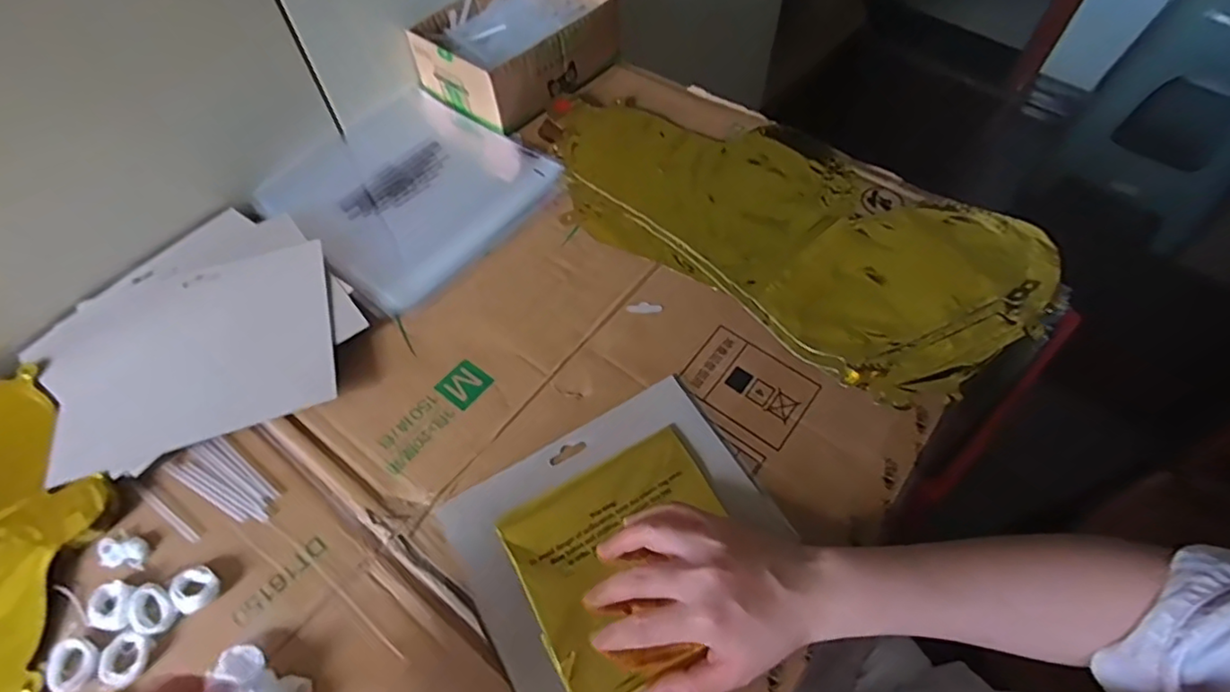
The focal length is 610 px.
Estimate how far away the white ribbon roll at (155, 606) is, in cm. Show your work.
Opposite edges: (151, 583), (151, 635)
Physical size ≈ 3.2 cm
Size in pixels = 635 − 583 = 52 px
Distance = focal length × physical size ÷ size in pixels = 610 × 3.2 ÷ 52 = 37.5 cm
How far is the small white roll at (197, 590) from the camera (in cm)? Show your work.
Opposite edges: (172, 602), (216, 575)
Physical size ≈ 3.2 cm
Size in pixels = √((216 − 172)² + (602 − 575)²) = 52 px
Distance = focal length × physical size ÷ size in pixels = 610 × 3.2 ÷ 52 = 37.5 cm
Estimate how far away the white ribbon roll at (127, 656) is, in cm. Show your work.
Opposite edges: (137, 633), (110, 686)
Physical size ≈ 3.5 cm
Size in pixels = √((137 − 110)² + (686 − 633)²) = 59 px
Distance = focal length × physical size ÷ size in pixels = 610 × 3.5 ÷ 59 = 36.2 cm
